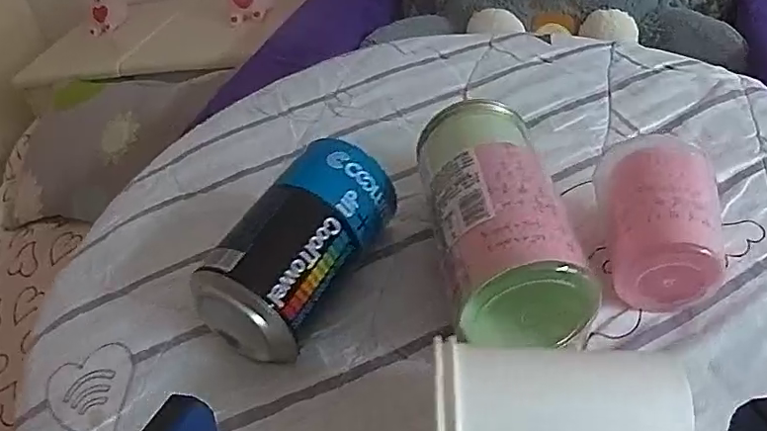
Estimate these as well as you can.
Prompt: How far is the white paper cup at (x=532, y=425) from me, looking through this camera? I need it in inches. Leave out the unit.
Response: 7.7

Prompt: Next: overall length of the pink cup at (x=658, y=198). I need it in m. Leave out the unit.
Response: 0.088

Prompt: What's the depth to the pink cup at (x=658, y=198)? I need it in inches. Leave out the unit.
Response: 11.0

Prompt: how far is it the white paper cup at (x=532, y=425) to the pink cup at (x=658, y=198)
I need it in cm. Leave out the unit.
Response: 13.5

